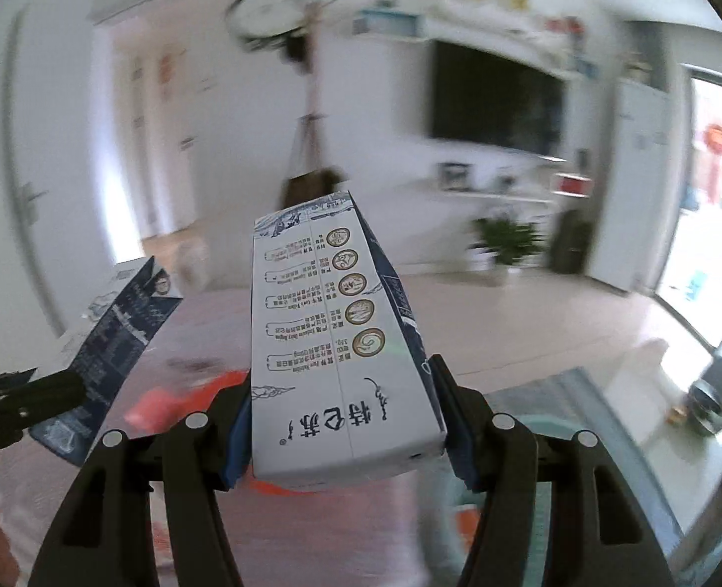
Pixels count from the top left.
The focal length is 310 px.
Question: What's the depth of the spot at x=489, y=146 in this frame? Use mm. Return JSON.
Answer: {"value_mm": 1639}

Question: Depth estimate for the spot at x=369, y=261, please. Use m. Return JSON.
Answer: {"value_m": 0.119}

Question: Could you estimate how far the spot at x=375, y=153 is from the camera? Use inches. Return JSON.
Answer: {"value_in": 62.2}

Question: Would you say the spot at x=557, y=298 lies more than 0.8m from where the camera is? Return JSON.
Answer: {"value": true}

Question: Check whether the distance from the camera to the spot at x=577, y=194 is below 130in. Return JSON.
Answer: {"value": true}

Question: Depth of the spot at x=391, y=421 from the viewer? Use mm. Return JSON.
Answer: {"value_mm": 75}

